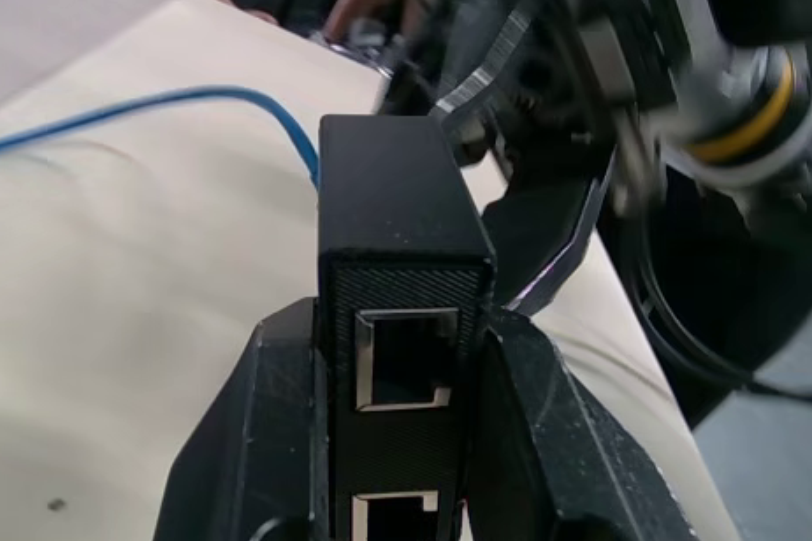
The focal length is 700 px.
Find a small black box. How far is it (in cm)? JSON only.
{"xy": [405, 271], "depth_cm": 7.7}
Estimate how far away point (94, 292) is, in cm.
26.7
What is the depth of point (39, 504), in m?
0.188
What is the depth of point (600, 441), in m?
0.067
